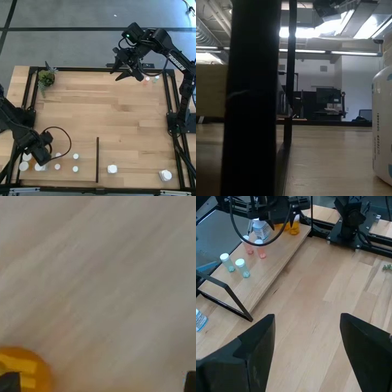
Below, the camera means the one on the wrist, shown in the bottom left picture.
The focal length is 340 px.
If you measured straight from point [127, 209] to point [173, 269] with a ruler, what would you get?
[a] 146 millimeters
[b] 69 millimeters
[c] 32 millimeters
c
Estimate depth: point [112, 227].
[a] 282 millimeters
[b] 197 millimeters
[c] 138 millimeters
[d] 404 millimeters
c
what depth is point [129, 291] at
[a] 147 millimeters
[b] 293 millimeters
a
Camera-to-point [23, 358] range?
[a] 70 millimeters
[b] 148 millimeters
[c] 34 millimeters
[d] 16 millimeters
b
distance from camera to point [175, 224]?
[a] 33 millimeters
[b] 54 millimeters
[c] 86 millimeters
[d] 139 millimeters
d
